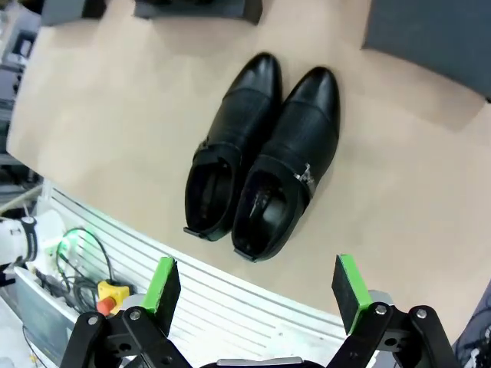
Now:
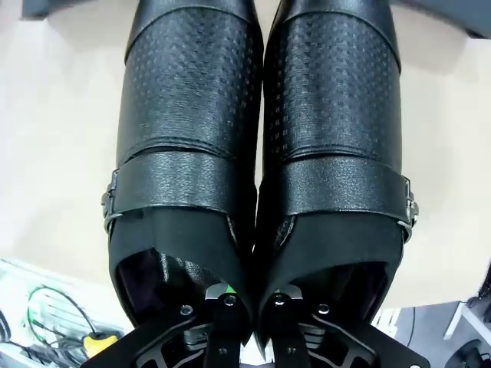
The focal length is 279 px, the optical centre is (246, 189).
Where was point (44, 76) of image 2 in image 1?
[141, 63]
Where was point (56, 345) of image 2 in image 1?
[72, 280]
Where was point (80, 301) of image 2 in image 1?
[109, 251]
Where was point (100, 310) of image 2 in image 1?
[123, 263]
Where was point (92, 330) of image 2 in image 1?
[109, 278]
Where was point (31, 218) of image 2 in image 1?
[98, 166]
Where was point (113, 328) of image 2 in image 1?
[128, 281]
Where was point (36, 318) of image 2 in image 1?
[64, 253]
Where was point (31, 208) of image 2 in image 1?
[101, 158]
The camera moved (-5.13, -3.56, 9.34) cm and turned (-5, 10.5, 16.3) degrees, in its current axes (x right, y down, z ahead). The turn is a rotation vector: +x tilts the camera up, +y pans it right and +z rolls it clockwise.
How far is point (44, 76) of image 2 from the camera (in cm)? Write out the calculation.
Match in image 1: (141, 63)
Lens distortion: too large to triangulate
Estimated depth ≈ 29.0 cm
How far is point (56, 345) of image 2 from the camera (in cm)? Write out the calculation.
Match in image 1: (72, 280)
Lens distortion: too large to triangulate
Estimated depth ≈ 49.8 cm
